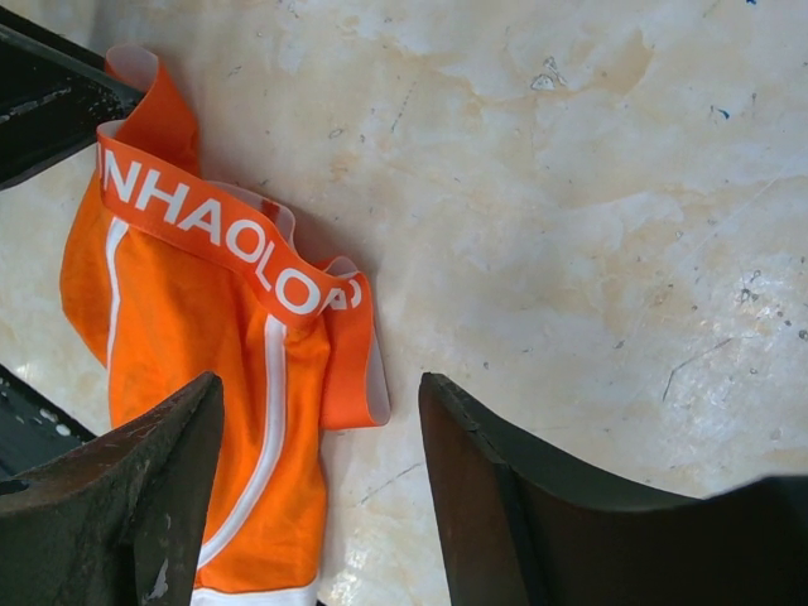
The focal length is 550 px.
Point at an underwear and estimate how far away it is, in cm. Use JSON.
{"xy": [195, 293], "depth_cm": 22.8}
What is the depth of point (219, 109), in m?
0.262
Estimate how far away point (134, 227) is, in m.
0.226
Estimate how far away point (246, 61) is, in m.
0.251
